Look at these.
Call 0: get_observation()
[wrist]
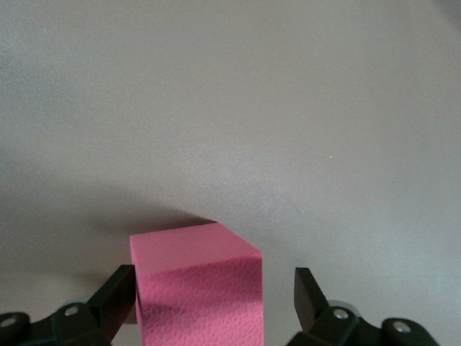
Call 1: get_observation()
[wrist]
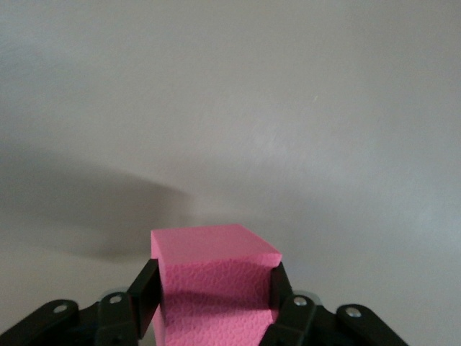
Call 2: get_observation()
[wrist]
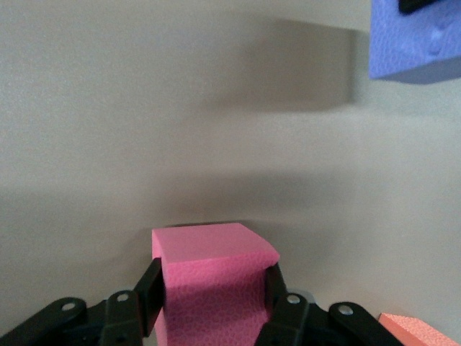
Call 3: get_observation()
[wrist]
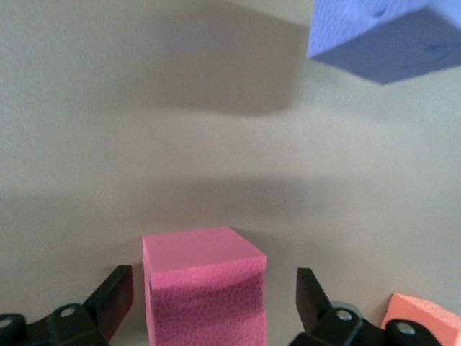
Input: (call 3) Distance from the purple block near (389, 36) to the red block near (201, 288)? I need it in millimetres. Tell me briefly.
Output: My estimate is 139 millimetres.
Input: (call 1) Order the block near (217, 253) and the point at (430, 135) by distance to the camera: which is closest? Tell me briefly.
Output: The block near (217, 253), by the look of it.
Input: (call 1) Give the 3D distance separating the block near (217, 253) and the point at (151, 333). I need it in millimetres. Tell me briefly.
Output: I get 175 millimetres.
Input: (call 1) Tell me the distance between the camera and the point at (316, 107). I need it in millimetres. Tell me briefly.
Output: Maybe 261 millimetres.
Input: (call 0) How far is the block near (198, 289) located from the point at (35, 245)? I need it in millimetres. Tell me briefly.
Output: It comes to 95 millimetres.
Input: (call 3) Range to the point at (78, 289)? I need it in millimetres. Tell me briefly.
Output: It's roughly 165 millimetres from the lens.
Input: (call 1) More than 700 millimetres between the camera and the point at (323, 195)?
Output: no
